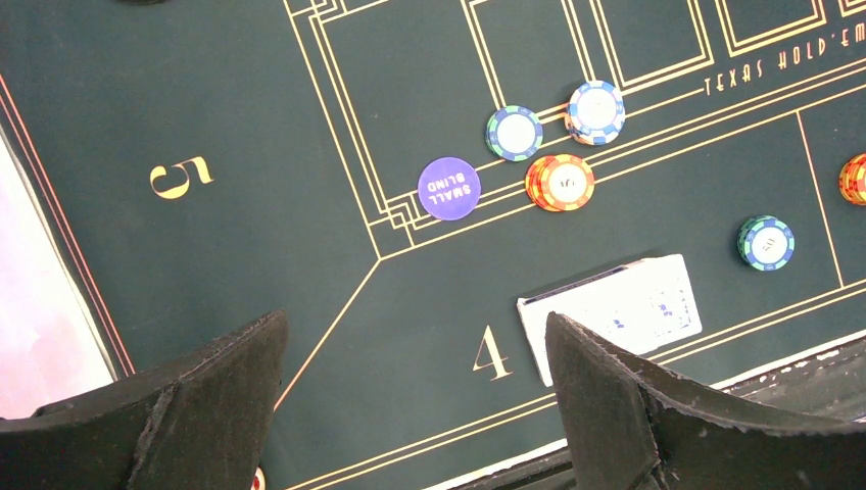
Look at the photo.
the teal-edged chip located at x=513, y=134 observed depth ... 323 mm.
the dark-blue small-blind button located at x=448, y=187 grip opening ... 47 mm.
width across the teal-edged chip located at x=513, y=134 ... 42 mm.
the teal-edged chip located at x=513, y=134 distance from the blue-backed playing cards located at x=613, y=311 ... 153 mm.
